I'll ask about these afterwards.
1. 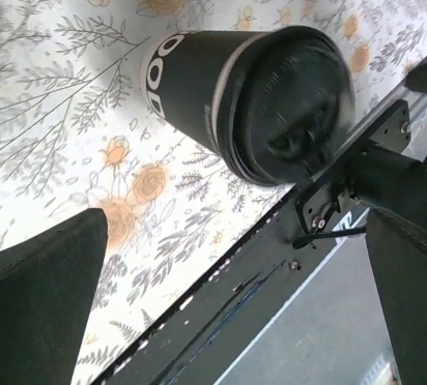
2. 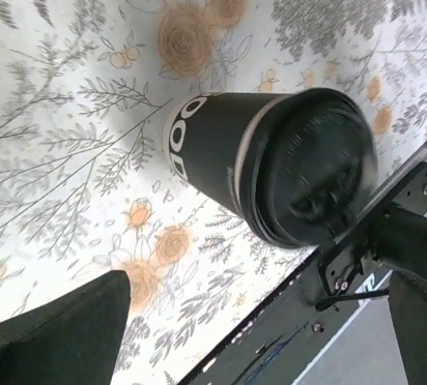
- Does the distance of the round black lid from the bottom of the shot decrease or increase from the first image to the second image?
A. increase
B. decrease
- B
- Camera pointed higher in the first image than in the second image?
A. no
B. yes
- A
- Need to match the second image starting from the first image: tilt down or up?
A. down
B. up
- B
